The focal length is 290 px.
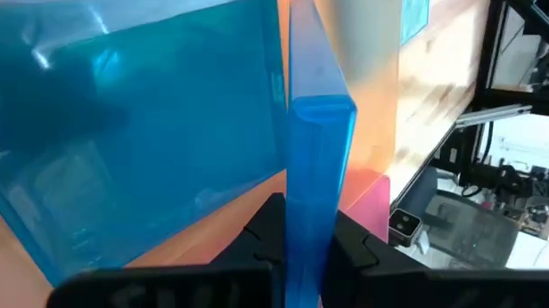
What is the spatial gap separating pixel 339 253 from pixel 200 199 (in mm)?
142

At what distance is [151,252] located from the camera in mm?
181

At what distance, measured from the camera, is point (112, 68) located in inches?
5.41

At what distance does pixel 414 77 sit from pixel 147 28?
1.150ft

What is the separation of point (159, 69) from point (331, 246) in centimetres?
12.8

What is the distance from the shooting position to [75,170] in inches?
5.48

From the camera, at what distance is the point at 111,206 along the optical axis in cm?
15.5

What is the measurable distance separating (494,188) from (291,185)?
909mm

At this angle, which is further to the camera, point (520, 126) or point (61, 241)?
point (520, 126)

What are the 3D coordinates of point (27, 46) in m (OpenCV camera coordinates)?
(-0.099, -0.043, 0.116)

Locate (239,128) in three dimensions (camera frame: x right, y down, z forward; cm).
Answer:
(-2.4, -1.7, 19.7)

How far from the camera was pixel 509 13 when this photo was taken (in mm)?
562

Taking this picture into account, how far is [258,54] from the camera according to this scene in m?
0.19

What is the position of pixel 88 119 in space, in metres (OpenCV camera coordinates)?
(-0.088, -0.016, 0.137)

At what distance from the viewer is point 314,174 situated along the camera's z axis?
0.208 ft

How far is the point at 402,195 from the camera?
1.591 feet

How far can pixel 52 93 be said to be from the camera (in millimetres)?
125

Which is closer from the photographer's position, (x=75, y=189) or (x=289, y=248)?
(x=289, y=248)

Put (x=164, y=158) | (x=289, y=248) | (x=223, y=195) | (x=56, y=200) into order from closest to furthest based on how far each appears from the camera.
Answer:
(x=289, y=248) < (x=56, y=200) < (x=164, y=158) < (x=223, y=195)

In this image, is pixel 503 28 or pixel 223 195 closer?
pixel 223 195

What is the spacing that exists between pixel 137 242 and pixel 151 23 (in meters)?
0.12

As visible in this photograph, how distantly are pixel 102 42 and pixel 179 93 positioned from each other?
0.139ft

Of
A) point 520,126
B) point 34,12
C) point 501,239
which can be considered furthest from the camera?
point 520,126
